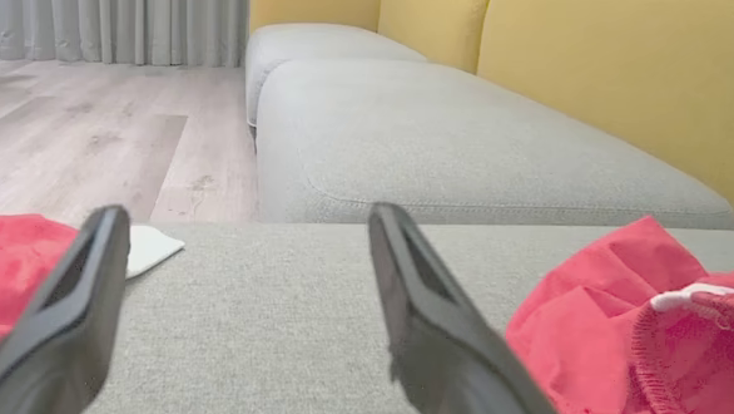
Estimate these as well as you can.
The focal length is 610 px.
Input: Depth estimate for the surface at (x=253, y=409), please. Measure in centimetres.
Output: about 29 centimetres
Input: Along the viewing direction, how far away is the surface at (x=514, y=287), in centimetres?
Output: about 43 centimetres
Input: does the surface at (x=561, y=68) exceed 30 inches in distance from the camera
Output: yes
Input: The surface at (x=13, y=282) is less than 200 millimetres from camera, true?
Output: no
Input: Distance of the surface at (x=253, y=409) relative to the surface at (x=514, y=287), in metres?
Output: about 0.21 metres
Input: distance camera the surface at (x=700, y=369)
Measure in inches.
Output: about 12 inches
